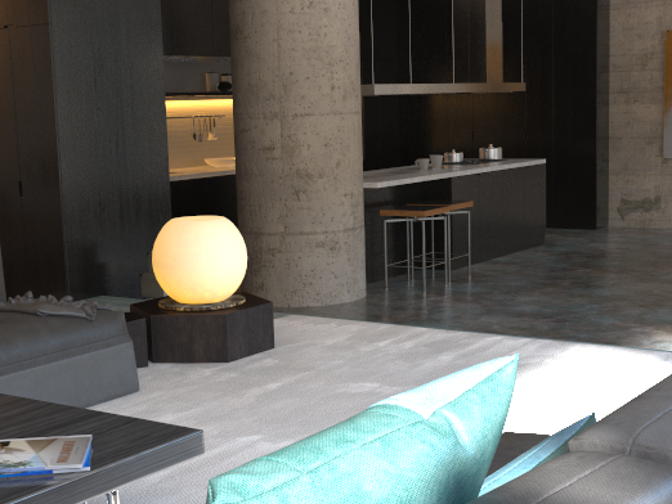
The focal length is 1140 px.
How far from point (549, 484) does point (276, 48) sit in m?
7.87

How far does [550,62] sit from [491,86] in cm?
242

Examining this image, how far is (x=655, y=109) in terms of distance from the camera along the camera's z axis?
546 inches

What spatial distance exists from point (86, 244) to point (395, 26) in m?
8.81

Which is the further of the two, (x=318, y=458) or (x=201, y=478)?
(x=201, y=478)

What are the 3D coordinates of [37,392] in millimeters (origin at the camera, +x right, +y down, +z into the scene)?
(-1139, 539, 4320)

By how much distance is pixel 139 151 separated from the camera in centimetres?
760

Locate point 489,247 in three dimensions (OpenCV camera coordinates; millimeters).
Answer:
(1563, -44, 11669)

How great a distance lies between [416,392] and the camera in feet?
4.93

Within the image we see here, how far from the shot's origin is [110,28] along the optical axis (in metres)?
7.32

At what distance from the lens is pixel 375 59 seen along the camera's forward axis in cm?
1482

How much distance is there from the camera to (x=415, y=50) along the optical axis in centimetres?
1513

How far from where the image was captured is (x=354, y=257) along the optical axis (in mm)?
9507

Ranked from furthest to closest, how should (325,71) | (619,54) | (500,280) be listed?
(619,54), (500,280), (325,71)

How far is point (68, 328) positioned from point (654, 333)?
4.69 metres

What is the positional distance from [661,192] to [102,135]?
8.57 m

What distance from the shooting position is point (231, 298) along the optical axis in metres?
5.57

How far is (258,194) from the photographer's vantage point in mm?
9319

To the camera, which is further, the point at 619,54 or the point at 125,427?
the point at 619,54

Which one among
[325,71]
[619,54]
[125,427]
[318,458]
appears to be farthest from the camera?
[619,54]

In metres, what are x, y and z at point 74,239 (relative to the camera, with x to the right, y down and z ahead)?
(-1.65, -0.08, 7.14)

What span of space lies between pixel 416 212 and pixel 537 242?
10.5ft

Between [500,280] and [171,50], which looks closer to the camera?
[500,280]
